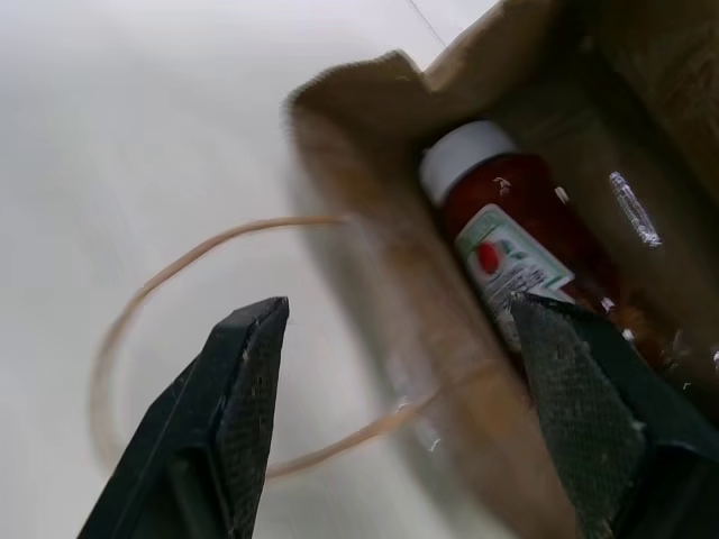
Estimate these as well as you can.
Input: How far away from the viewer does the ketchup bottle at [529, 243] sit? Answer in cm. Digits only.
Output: 17.2
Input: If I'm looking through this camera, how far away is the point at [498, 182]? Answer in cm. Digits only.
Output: 17.9
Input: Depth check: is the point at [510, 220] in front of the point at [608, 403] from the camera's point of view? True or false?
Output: False.
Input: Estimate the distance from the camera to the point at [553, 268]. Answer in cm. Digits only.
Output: 16.8
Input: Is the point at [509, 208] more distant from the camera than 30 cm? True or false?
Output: False.
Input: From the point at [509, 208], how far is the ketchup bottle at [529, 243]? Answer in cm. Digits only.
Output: 1.6
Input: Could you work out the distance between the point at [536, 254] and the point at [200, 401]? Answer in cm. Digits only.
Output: 14.3
